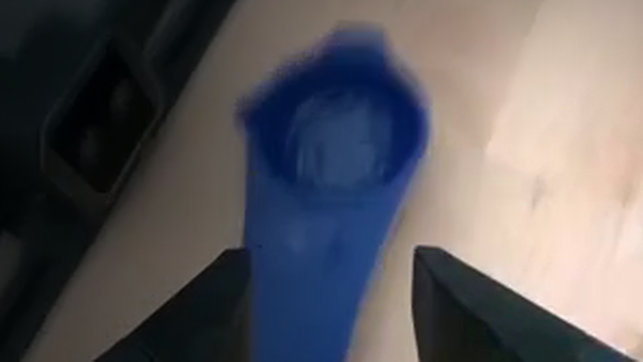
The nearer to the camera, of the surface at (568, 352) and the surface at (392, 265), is the surface at (568, 352).
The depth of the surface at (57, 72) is 7.2 inches.
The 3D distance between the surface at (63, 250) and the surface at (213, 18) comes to 3.8 inches.
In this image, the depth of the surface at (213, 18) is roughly 9.8 inches.
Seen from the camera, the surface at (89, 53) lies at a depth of 7.3 inches.
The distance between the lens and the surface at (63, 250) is 8.5 inches.
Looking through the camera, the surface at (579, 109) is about 8.8 inches away.
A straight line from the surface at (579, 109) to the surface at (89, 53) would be 5.9 inches long.
